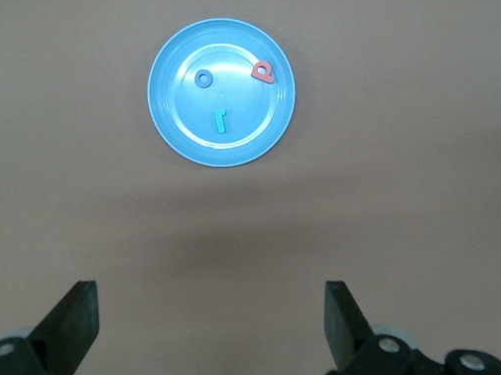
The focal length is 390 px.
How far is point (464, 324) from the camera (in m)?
0.570
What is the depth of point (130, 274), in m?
0.561
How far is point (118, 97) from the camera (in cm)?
53.6
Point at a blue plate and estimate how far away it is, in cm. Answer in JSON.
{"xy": [181, 115], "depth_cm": 53.1}
